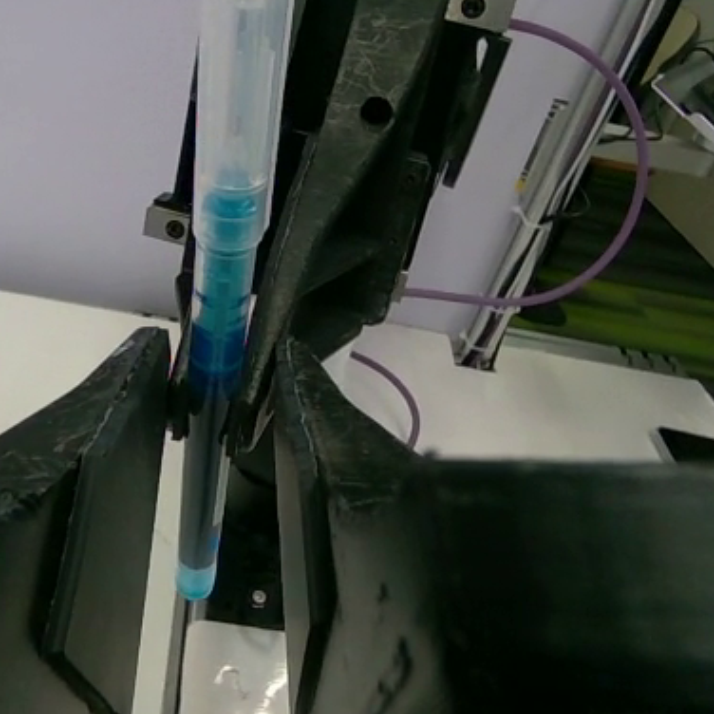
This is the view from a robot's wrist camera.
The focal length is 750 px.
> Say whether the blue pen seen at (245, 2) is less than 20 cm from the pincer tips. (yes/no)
Yes
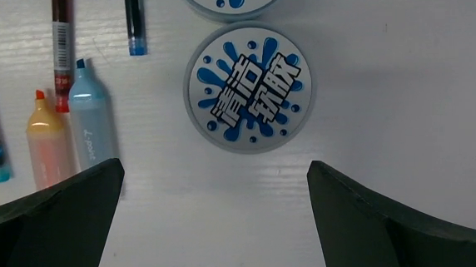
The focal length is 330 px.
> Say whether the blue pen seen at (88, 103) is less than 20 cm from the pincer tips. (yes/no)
Yes
